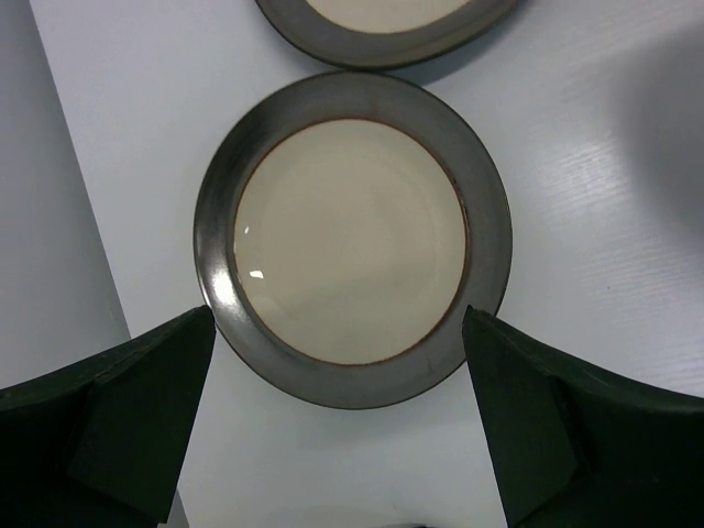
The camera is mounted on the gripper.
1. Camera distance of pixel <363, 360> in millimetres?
299 mm
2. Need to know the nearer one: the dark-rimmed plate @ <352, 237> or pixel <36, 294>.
the dark-rimmed plate @ <352, 237>
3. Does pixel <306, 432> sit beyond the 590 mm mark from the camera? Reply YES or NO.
NO
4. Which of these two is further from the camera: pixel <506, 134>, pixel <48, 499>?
pixel <506, 134>
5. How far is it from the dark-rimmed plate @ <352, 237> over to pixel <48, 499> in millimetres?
246 mm
